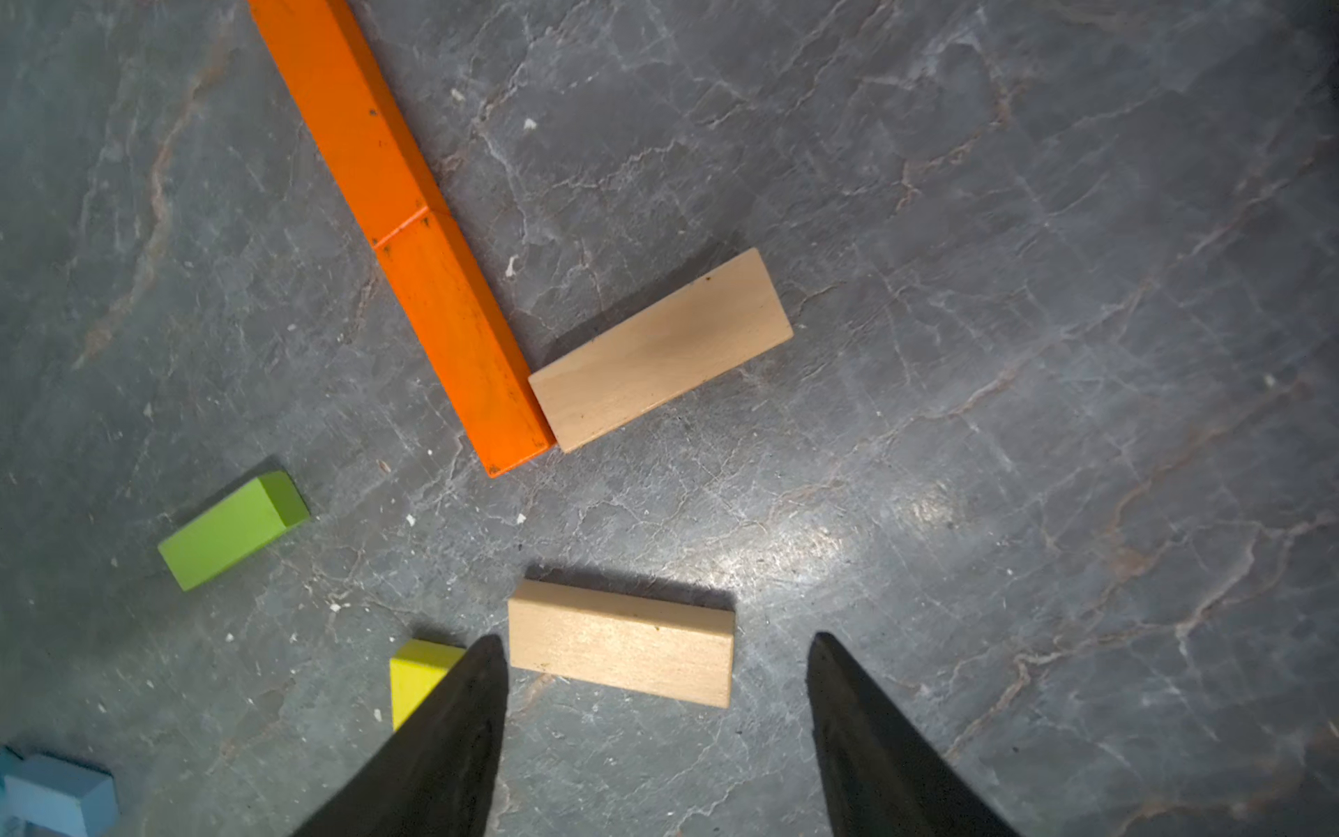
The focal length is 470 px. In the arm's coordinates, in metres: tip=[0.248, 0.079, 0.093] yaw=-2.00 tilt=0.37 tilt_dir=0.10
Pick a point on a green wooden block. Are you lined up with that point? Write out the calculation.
Green wooden block: at (262, 510)
Going straight down, the gripper lands at: (707, 509)
Error right in the picture ≈ -0.197 m
Error up in the picture ≈ -0.011 m
Picture right, in the arm's axes = (cos(yaw), sin(yaw)) = (cos(-2.00), sin(-2.00)) = (-0.416, -0.909)
Picture up, in the arm's axes = (-sin(yaw), cos(yaw)) = (0.909, -0.416)
Move = error right · picture right + error up · picture up = -0.197 · (-0.416, -0.909) + (-0.011) · (0.909, -0.416) = (0.072, 0.184) m
Target = tip + move = (0.248, 0.079) + (0.072, 0.184) = (0.320, 0.263) m
Length of the move = √(0.072² + 0.184²) = 0.198 m
Lined up (within 0.02 m)? 0.198 ≥ 0.02, so no
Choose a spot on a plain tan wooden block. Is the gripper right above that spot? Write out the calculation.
Plain tan wooden block: at (634, 643)
Going straight down, the gripper lands at: (707, 509)
Error right in the picture ≈ -0.025 m
Error up in the picture ≈ -0.048 m
Picture right, in the arm's axes = (cos(yaw), sin(yaw)) = (cos(-2.00), sin(-2.00)) = (-0.416, -0.909)
Picture up, in the arm's axes = (-sin(yaw), cos(yaw)) = (0.909, -0.416)
Move = error right · picture right + error up · picture up = -0.025 · (-0.416, -0.909) + (-0.048) · (0.909, -0.416) = (-0.033, 0.043) m
Target = tip + move = (0.248, 0.079) + (-0.033, 0.043) = (0.215, 0.122) m
Length of the move = √((-0.033)² + 0.043²) = 0.054 m
Lined up (within 0.02 m)? 0.054 ≥ 0.02, so no
